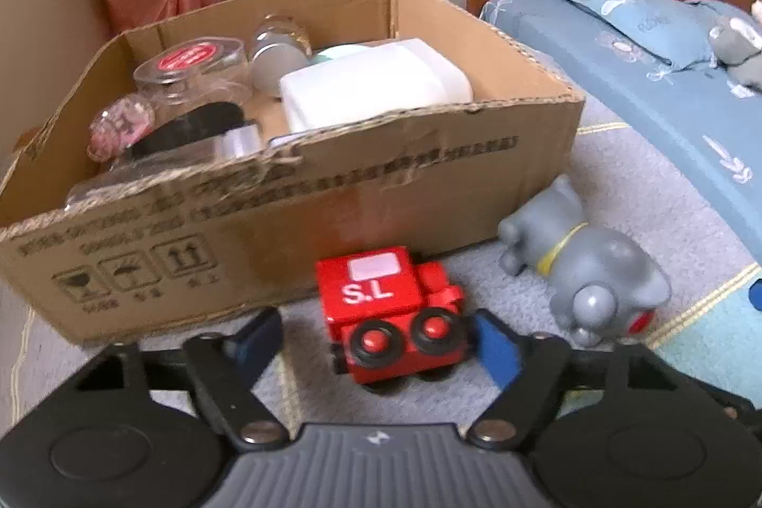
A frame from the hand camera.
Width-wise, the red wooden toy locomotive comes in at 2 inches.
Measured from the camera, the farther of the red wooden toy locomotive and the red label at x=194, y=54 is the red label.
